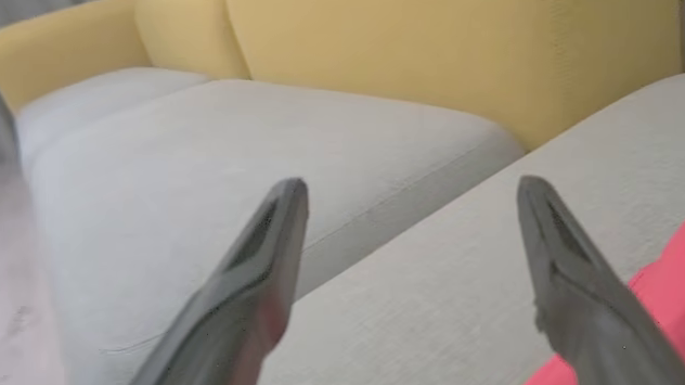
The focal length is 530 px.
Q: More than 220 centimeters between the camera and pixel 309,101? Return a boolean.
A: False
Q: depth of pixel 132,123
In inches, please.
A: Roughly 45.7 inches.
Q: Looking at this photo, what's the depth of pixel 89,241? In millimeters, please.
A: Estimated at 673 millimeters.
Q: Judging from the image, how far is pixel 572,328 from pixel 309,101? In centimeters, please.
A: I'd say 90.5 centimeters.
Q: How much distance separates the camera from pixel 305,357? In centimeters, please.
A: Close to 32.4 centimeters.
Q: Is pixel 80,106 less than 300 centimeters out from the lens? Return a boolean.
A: True
